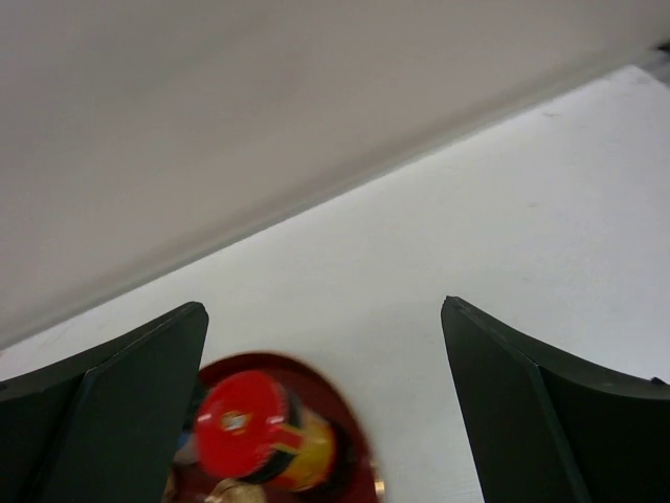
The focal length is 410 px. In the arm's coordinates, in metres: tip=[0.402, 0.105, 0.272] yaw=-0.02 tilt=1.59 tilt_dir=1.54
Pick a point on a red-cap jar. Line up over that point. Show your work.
Red-cap jar: pixel (257, 435)
Where the gripper would land: (466, 469)
Gap right in the image ~ -0.102 m
Gap up in the image ~ 0.002 m
Image right, in the arm's axes = (cos(yaw), sin(yaw)) = (cos(-0.02), sin(-0.02)) = (1.000, -0.020)
Image up, in the arm's axes = (-sin(yaw), cos(yaw)) = (0.020, 1.000)
Move = gap right * image right + gap up * image up = -0.102 * (1.000, -0.020) + 0.002 * (0.020, 1.000) = (-0.102, 0.004) m
Goal = tip + move = (0.402, 0.105) + (-0.102, 0.004) = (0.300, 0.109) m
Distance to move = sqrt((-0.102)**2 + 0.004**2) = 0.102 m
Lined up already (within 0.02 m)? 0.102 >= 0.02, so no
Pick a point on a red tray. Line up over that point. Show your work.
Red tray: pixel (317, 393)
Where the gripper would land: (466, 469)
Gap right in the image ~ -0.127 m
Gap up in the image ~ 0.082 m
Image right, in the arm's axes = (cos(yaw), sin(yaw)) = (cos(-0.02), sin(-0.02)) = (1.000, -0.020)
Image up, in the arm's axes = (-sin(yaw), cos(yaw)) = (0.020, 1.000)
Move = gap right * image right + gap up * image up = -0.127 * (1.000, -0.020) + 0.082 * (0.020, 1.000) = (-0.125, 0.085) m
Goal = tip + move = (0.402, 0.105) + (-0.125, 0.085) = (0.277, 0.190) m
Distance to move = sqrt((-0.125)**2 + 0.085**2) = 0.151 m
Lined up already (within 0.02 m)? 0.151 >= 0.02, so no
